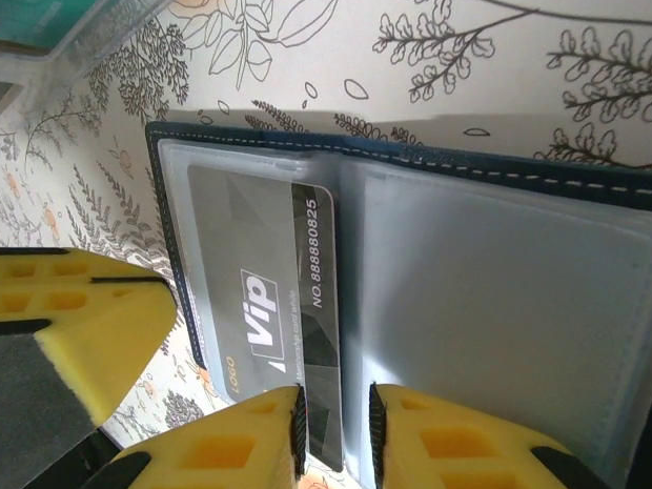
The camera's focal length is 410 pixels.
Question: Give me the range from the camera to the grey vip credit card at pixel x=269, y=310. Roughly is fine. Don't use digits.
Answer: twelve centimetres

Question: what depth is the spot at pixel x=269, y=84 at
Roughly is fine. Don't use digits.
Answer: eleven centimetres

Question: From where this photo was taken, how far away is the spot at pixel x=464, y=27? Roughly is fine. Don't use digits.
Answer: seven centimetres

Question: Which has the lower depth value, the spot at pixel x=67, y=214 or the spot at pixel x=48, y=314?
Answer: the spot at pixel x=48, y=314

Question: Find the depth of the spot at pixel x=45, y=314. Roughly is fine. Don't use digits.
Answer: eleven centimetres

